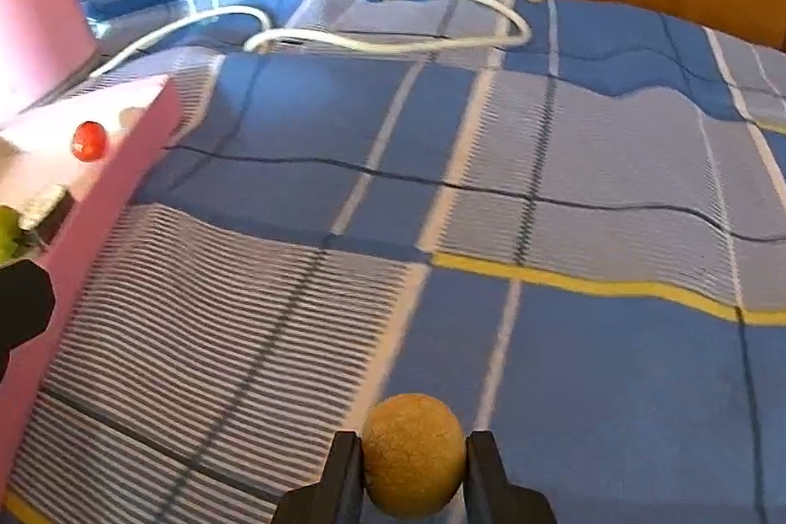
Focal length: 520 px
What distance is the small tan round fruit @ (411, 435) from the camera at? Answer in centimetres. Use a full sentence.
The z-distance from the camera to the small tan round fruit @ (411, 435) is 11.0 centimetres.
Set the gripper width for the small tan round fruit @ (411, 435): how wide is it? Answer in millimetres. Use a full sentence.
Width-wise, the small tan round fruit @ (411, 435) comes in at 23 millimetres.
